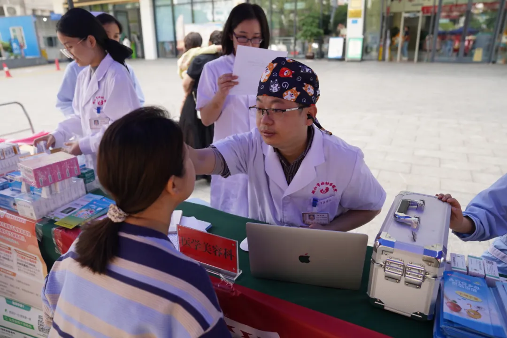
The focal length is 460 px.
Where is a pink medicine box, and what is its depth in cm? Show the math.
Position in the image: (49, 169)
Edge pixels: (21, 174), (78, 164)
Apparent size = sqrt((78 - 21)**2 + (174 - 164)**2) = 58 px
Real size ~ 20.4 cm
Depth = focal length * real size / apparent size = 460 * 20.4 / 58 = 161.8 cm
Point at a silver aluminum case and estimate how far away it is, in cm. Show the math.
Position in the image: (410, 259)
Edge pixels: (397, 312), (426, 195)
Apparent size = sqrt((426 - 397)**2 + (312 - 195)**2) = 121 px
Real size ~ 30.0 cm
Depth = focal length * real size / apparent size = 460 * 30.0 / 121 = 114.0 cm
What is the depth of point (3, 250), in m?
1.75
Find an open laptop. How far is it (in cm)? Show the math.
Position in the image: (306, 255)
Edge pixels: (248, 247), (364, 263)
Apparent size = sqrt((364 - 248)**2 + (263 - 247)**2) = 117 px
Real size ~ 31.6 cm
Depth = focal length * real size / apparent size = 460 * 31.6 / 117 = 124.2 cm
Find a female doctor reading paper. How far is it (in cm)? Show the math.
Position in the image: (229, 104)
Edge pixels: (221, 210), (238, 4)
Apparent size = sqrt((238 - 221)**2 + (210 - 4)**2) = 207 px
Real size ~ 94.7 cm
Depth = focal length * real size / apparent size = 460 * 94.7 / 207 = 210.4 cm
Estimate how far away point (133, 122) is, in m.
1.05
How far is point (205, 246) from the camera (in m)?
1.34
